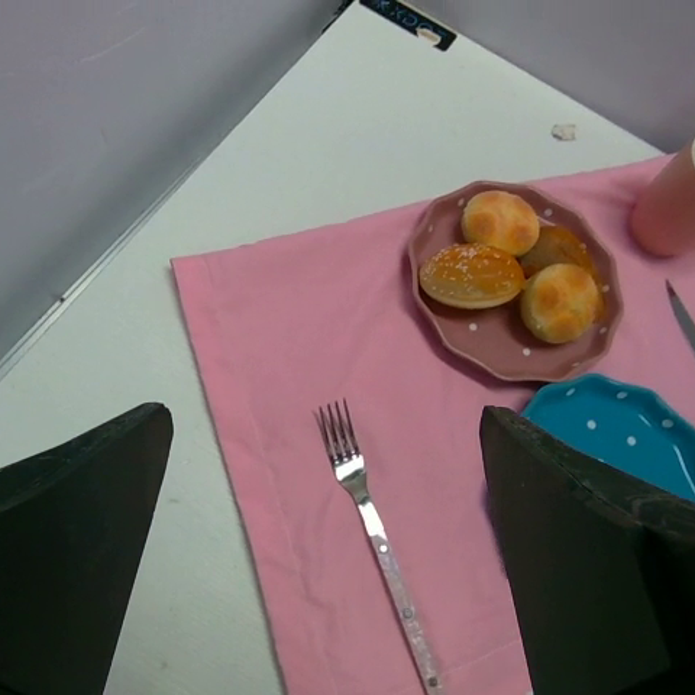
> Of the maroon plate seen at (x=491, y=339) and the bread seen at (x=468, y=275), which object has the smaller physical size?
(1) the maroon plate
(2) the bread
(2)
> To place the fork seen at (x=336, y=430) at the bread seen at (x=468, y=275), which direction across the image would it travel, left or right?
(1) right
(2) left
(1)
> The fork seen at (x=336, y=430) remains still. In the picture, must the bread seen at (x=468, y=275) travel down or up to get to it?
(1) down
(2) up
(1)
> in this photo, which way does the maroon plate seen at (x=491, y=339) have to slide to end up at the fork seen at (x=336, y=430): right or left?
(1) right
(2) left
(2)
